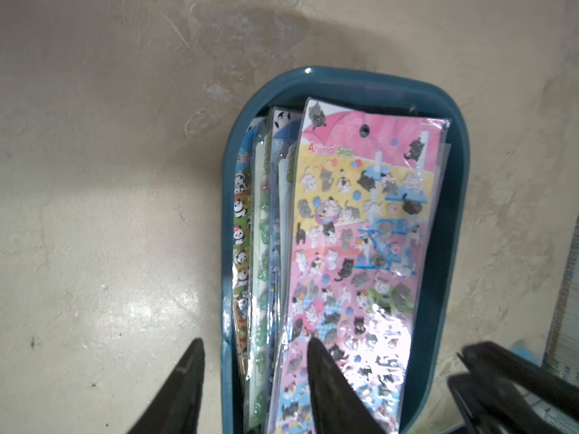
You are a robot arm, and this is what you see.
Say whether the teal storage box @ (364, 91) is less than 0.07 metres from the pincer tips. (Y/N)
N
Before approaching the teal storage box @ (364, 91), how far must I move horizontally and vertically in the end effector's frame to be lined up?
right by 0.059 metres, up by 0.083 metres
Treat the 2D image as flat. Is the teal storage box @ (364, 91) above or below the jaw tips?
above
